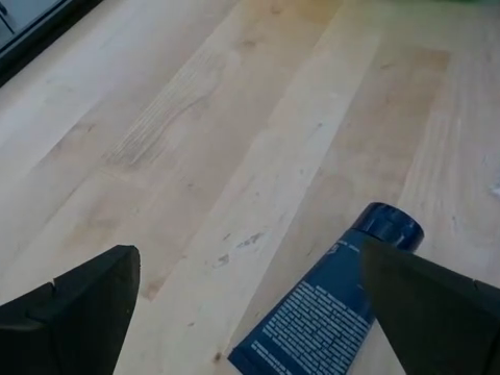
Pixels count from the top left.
Horizontally, the dark blue tube is offset from the gripper to the right.
The distance between the lens and the dark blue tube is 15.0 cm.
As shown by the wrist cam, the gripper reaches the dark blue tube in aim by moving down.
